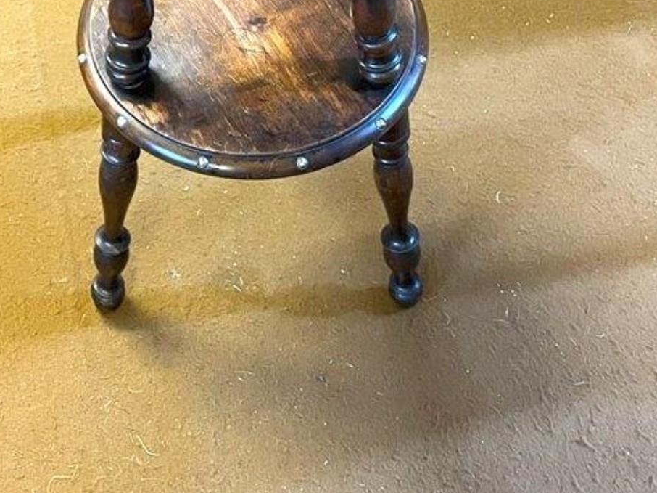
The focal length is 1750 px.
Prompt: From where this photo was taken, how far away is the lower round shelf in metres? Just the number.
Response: 1.87

